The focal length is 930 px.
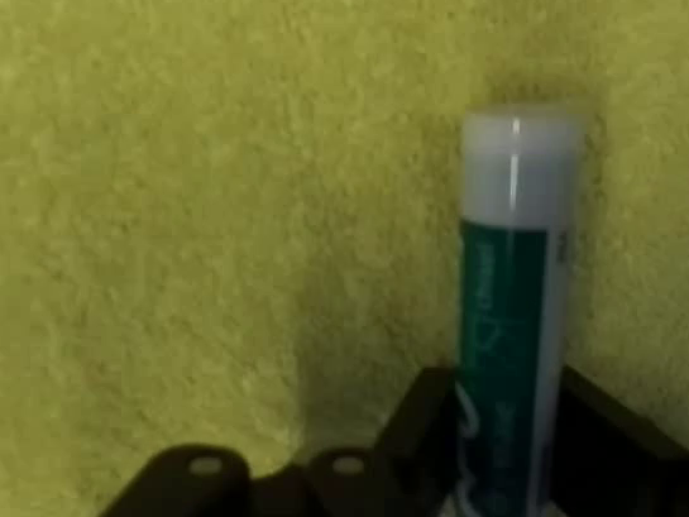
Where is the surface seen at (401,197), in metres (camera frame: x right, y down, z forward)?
(0.010, -0.011, 0.166)

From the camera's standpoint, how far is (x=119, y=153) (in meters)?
0.161

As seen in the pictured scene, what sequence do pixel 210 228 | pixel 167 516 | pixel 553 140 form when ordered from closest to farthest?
pixel 167 516 < pixel 553 140 < pixel 210 228

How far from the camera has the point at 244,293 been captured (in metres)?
0.169

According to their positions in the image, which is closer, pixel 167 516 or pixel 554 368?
pixel 167 516

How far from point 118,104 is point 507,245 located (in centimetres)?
7.0

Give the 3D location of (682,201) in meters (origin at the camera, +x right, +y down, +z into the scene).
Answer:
(0.061, -0.010, 0.169)

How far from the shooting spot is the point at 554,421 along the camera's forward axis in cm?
15.8

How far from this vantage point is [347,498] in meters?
0.119

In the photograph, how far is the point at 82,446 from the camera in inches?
6.94

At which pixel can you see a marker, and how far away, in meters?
[501, 312], 0.150 meters

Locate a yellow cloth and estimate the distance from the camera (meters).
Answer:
[19, 209], 0.163 meters

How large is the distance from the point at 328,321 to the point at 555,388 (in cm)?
4.3

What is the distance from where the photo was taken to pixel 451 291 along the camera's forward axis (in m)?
0.171

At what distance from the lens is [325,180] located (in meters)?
0.164

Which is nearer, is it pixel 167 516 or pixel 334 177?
pixel 167 516

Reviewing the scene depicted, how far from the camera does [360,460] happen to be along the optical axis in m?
0.130

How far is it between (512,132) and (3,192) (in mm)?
88
